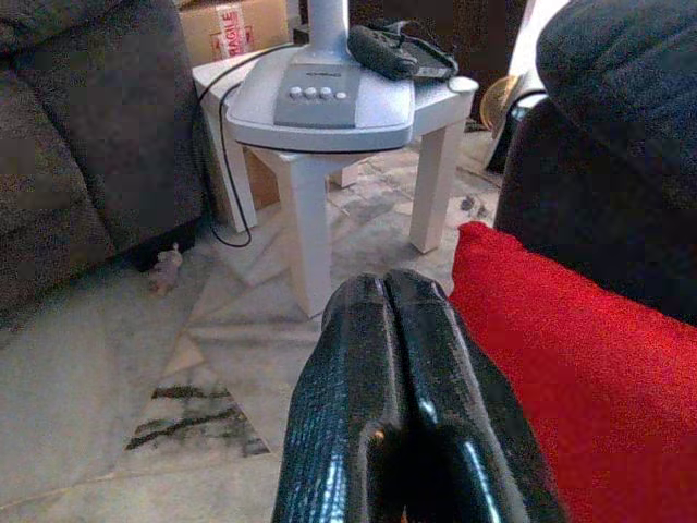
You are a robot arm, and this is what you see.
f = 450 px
Compare the depth of the spot at pixel [613, 41] and the spot at pixel [196, 96]; which is closer to the camera?
Options: the spot at pixel [196, 96] | the spot at pixel [613, 41]
-> the spot at pixel [613, 41]
What's the 3D distance the spot at pixel [196, 96] to the cardboard box near [229, 27]?
Options: 6.0 inches | 10.9 inches
-> 6.0 inches
Between the cardboard box near [229, 27] and the spot at pixel [661, 288], which is further from where the shot was taken?
Options: the spot at pixel [661, 288] | the cardboard box near [229, 27]
-> the cardboard box near [229, 27]
Which is farther out, the spot at pixel [416, 375] or the spot at pixel [261, 257]?
Options: the spot at pixel [416, 375] | the spot at pixel [261, 257]
-> the spot at pixel [261, 257]
Checking: how far is the spot at pixel [118, 52] from my camera right now?
Options: 40.1 inches | 13.4 inches | 23.2 inches | 7.8 inches
-> 23.2 inches
